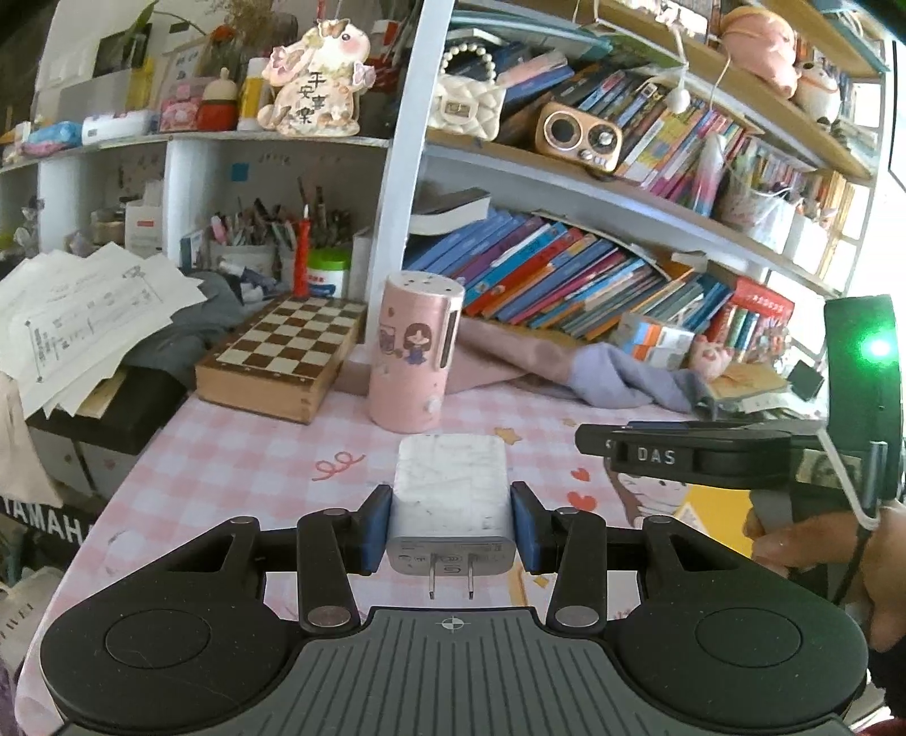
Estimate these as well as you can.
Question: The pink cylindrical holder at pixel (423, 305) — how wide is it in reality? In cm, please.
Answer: 7.9 cm

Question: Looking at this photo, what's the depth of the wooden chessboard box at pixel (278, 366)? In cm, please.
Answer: 44.5 cm

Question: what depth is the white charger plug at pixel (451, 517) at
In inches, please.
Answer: 4.8 in

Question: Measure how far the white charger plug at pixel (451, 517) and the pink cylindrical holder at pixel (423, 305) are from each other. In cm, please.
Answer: 30.5 cm

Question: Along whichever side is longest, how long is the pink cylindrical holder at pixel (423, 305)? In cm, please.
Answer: 17.6 cm

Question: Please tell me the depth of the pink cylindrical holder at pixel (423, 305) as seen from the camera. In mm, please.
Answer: 400 mm

